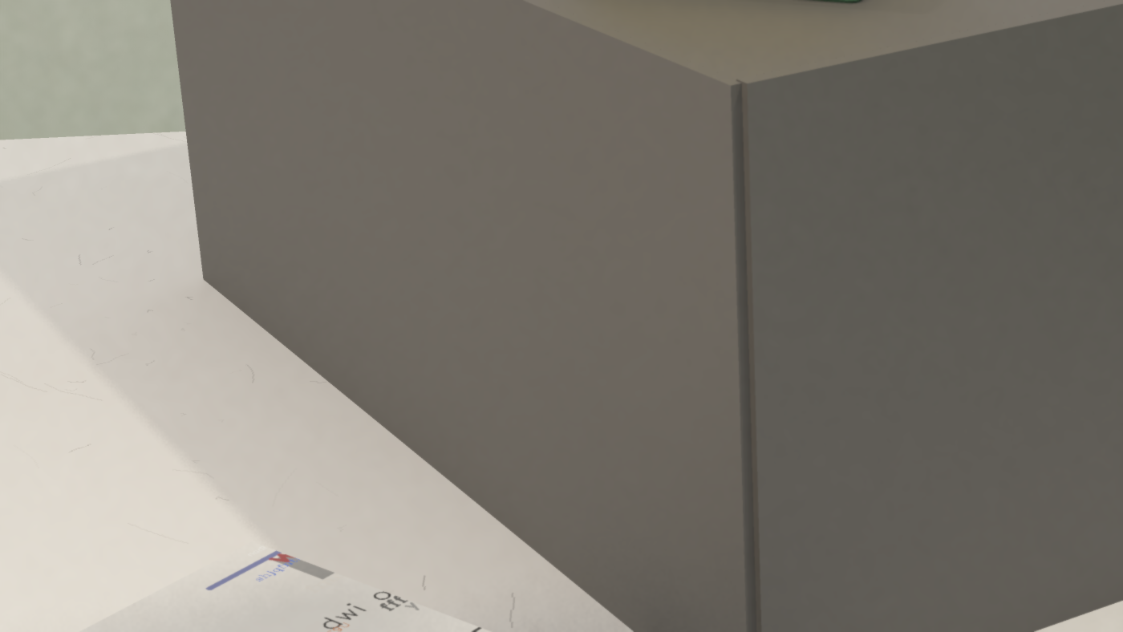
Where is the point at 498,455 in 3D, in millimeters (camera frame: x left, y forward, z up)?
(22, 816, -48)

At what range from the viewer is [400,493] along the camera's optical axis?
853 mm

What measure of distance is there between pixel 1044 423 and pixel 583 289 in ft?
0.477

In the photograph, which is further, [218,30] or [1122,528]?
[218,30]

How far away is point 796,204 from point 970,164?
2.31 inches

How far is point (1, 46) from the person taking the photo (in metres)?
2.758

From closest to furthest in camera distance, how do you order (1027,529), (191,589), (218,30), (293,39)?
(191,589)
(1027,529)
(293,39)
(218,30)

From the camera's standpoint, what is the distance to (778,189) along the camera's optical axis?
63.7 centimetres

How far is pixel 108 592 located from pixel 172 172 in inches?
18.15

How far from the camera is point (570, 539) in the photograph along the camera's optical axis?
0.778m

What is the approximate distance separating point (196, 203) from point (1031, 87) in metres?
0.488

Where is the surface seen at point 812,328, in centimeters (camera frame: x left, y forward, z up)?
(-7.0, 65.7, -0.3)

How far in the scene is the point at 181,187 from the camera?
119.8 centimetres

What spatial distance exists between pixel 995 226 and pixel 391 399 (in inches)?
11.55

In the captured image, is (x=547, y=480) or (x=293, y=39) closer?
(x=547, y=480)

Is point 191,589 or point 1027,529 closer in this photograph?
point 191,589

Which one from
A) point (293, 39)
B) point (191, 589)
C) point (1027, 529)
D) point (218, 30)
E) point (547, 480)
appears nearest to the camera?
point (191, 589)

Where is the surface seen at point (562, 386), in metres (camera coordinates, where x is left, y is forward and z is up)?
(0.000, 0.757, -0.023)

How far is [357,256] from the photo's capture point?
89.3 centimetres

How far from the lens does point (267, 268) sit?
98.9 centimetres

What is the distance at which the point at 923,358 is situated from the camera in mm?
680

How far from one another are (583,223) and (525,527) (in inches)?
5.41

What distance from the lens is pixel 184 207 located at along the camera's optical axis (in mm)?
1168
